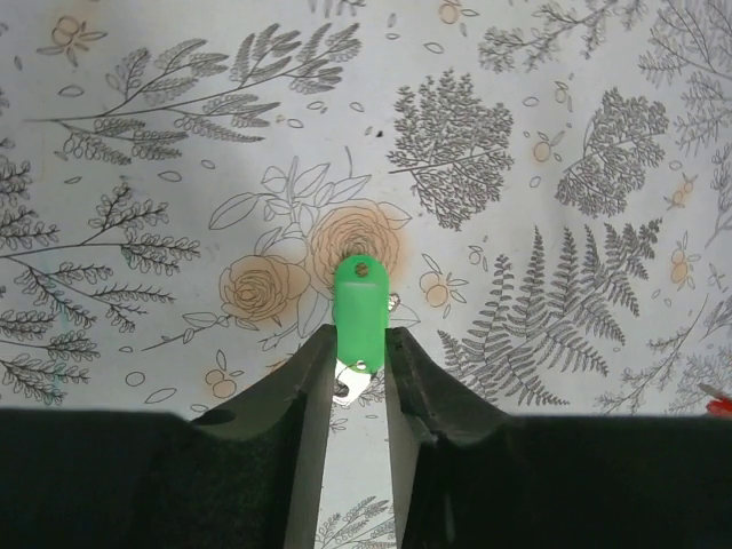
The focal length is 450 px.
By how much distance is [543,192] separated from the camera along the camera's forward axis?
0.207 m

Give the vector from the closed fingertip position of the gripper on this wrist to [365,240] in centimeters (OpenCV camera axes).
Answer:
(0.2, -3.5, 3.2)

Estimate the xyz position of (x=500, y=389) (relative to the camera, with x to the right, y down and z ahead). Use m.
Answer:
(0.066, 0.055, 0.223)

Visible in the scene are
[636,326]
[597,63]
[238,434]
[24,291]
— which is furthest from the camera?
[636,326]

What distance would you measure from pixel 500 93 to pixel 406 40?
0.047 m

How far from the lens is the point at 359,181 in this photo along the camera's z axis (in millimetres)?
175

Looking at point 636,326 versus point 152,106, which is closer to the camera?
point 152,106

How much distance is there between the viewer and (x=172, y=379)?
167 mm

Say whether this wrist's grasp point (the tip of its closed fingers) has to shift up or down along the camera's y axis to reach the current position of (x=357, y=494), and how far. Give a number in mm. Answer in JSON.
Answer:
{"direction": "down", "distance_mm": 82}

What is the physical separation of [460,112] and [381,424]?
0.141 meters

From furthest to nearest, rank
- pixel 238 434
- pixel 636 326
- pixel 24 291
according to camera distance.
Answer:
pixel 636 326 > pixel 24 291 > pixel 238 434

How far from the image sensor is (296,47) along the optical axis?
0.157m

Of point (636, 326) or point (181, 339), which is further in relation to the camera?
point (636, 326)

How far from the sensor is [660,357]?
0.261 m

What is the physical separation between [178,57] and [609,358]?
25.0cm

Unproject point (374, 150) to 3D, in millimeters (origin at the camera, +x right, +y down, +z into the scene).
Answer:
(2, -51, 175)

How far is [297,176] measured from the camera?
0.547 ft

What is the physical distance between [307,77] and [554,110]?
11.3 centimetres

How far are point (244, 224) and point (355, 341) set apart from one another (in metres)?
0.063

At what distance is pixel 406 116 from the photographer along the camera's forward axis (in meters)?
0.176

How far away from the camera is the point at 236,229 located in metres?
0.163

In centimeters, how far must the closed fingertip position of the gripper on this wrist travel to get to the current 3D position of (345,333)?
3.0

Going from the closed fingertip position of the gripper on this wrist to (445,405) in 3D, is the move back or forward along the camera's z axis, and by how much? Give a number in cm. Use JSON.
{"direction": "back", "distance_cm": 6.7}

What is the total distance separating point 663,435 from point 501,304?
0.184 meters

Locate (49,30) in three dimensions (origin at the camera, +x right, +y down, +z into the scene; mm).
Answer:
(-96, -75, 132)

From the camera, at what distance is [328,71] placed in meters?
0.162

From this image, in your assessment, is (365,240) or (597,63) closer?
(365,240)
